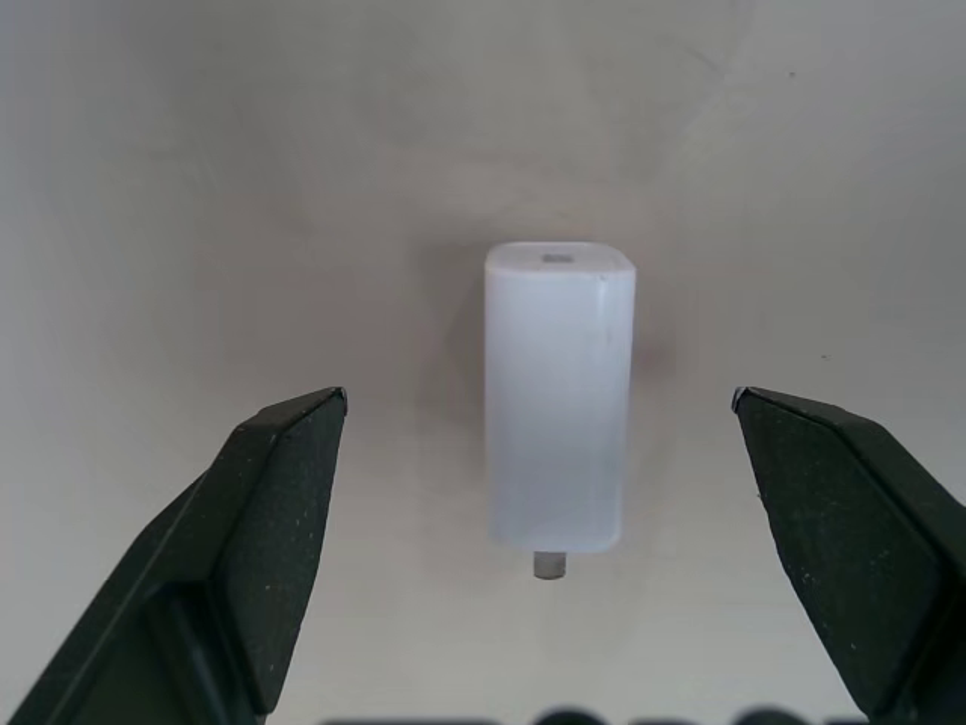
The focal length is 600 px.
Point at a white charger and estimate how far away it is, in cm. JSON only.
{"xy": [559, 394], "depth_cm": 9.4}
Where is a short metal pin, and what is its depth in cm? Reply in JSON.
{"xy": [550, 565], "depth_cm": 11.7}
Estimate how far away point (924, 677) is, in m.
0.062
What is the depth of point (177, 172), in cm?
11.4
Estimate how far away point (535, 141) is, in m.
0.109
